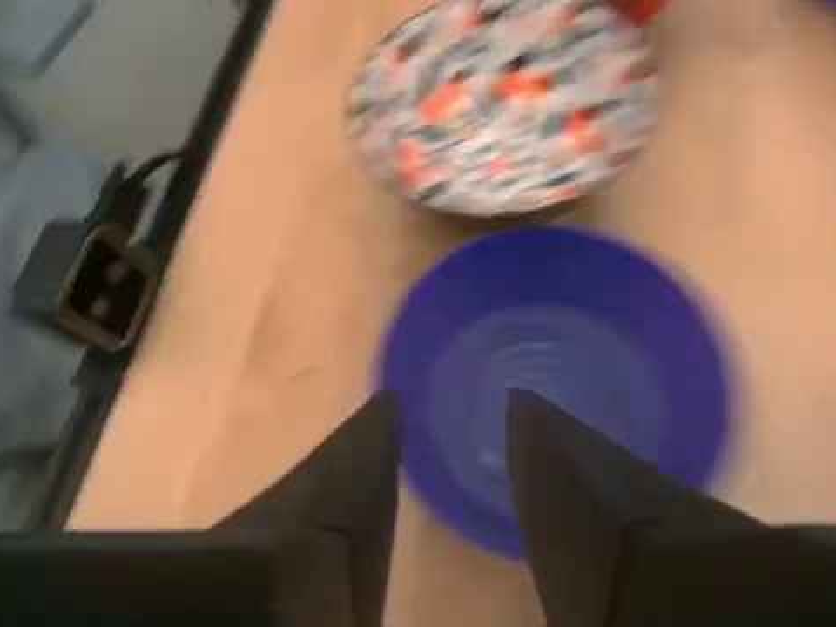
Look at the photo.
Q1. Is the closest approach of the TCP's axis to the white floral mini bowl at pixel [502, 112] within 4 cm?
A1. No.

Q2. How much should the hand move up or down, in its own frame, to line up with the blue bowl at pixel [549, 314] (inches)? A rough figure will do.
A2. Down: 1 in.

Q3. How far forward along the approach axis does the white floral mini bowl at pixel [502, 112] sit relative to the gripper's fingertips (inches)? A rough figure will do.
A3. Approx. 8 in.

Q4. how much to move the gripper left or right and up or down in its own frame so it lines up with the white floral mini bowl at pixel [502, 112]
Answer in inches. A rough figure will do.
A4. Right: 1 in, then up: 2 in.

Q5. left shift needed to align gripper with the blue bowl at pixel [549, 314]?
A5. No.

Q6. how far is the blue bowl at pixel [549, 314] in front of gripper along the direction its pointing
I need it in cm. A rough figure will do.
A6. Approx. 13 cm.

